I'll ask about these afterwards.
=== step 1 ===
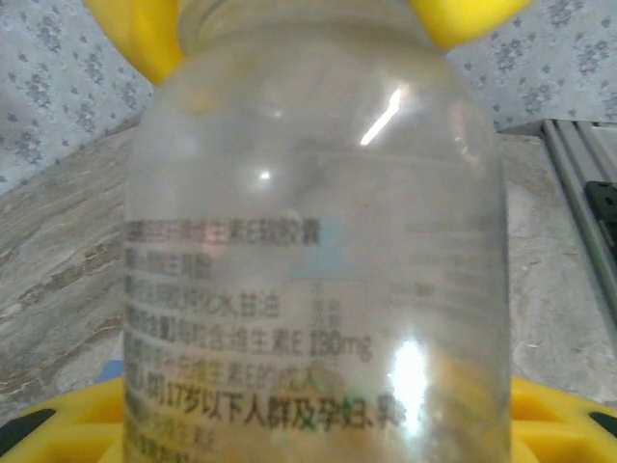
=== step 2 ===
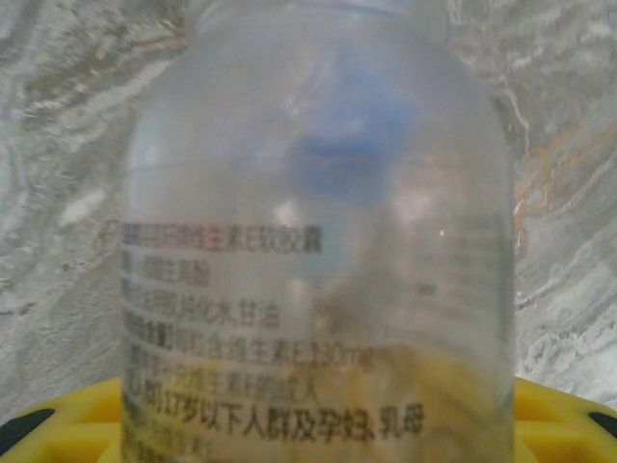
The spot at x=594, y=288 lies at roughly 142 millimeters from the camera.
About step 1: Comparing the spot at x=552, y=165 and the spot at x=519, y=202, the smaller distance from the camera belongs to the spot at x=519, y=202.
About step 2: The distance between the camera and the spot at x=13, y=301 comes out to 211 millimeters.
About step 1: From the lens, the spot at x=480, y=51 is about 596 millimeters away.
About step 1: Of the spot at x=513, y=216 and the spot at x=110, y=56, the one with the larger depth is the spot at x=110, y=56.
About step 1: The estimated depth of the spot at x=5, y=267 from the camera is 398 millimeters.
